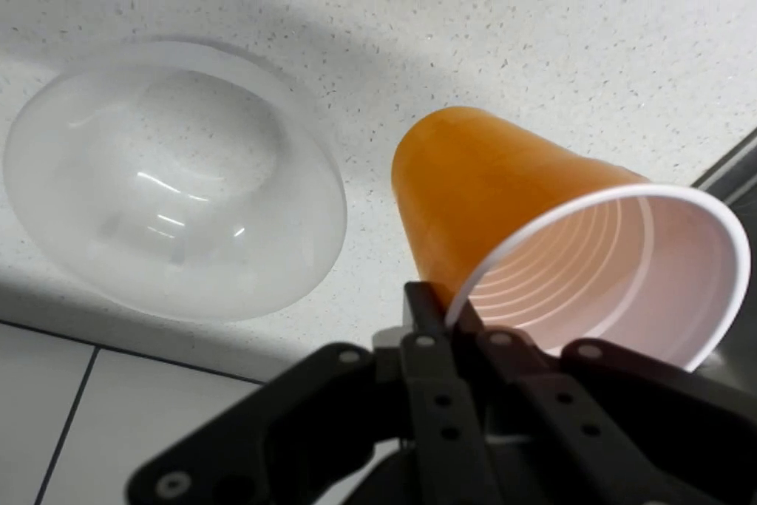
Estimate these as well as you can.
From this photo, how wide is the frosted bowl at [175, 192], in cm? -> 19.5
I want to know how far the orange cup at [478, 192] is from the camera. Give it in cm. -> 16.5
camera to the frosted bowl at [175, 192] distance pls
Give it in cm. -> 41.3
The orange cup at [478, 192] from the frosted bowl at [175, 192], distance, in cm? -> 30.0
